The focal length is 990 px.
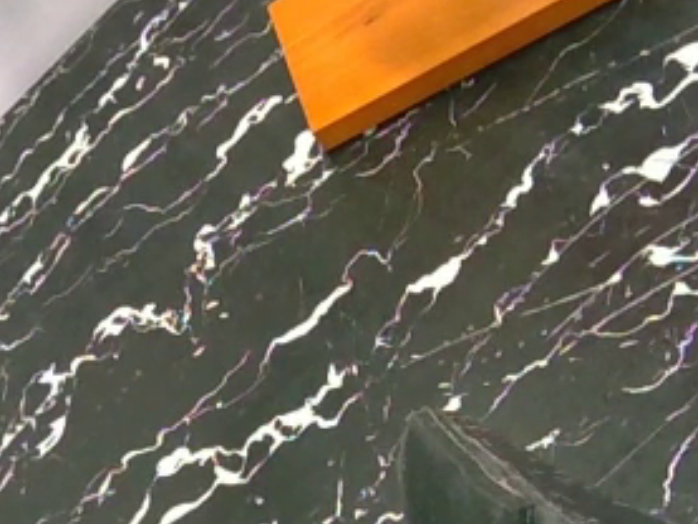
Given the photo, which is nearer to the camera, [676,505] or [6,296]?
[676,505]

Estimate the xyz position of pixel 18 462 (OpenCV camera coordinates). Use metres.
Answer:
(-0.189, 0.115, 0.544)

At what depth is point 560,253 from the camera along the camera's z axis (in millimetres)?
478

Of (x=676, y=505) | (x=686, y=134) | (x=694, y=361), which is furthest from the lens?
(x=686, y=134)

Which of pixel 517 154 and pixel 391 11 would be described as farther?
pixel 391 11

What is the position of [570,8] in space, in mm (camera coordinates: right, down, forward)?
(109, -128, 536)

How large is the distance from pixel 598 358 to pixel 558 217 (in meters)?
0.076

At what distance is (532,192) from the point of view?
19.69 inches

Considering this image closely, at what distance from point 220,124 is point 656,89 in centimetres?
25.0

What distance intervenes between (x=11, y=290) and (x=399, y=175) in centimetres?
26.5

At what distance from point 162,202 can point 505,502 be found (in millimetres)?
515

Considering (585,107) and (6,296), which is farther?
(6,296)

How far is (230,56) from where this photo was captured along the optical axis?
2.127 feet

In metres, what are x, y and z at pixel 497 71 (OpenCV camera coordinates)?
(0.076, -0.099, 0.549)

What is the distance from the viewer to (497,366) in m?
0.460

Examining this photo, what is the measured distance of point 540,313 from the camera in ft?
1.528

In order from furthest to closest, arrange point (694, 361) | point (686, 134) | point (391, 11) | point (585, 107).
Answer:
point (391, 11) → point (585, 107) → point (686, 134) → point (694, 361)

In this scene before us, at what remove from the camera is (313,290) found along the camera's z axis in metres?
0.522

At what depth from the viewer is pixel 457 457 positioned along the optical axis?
127 mm

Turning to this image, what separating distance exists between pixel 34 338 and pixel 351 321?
0.213 m

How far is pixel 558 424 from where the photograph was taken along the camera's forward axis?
1.426ft

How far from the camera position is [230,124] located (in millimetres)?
614

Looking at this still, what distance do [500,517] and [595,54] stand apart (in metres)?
0.450
